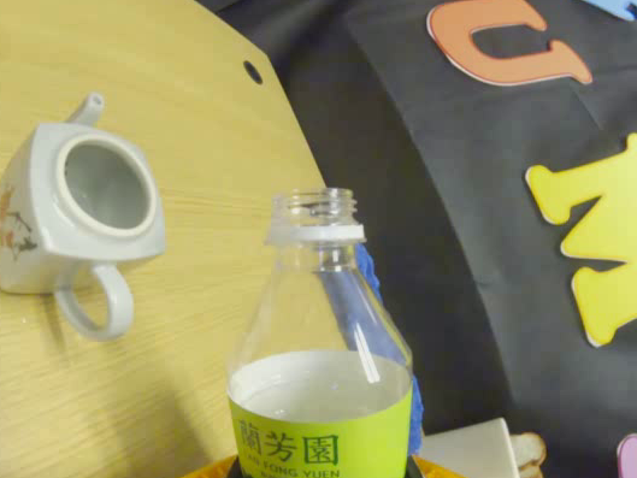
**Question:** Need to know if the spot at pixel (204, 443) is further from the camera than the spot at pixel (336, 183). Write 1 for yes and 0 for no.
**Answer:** 0

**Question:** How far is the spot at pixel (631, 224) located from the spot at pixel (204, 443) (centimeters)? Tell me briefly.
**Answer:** 73.1 cm or so.

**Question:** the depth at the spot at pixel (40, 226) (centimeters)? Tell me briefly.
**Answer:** Around 10.2 cm.

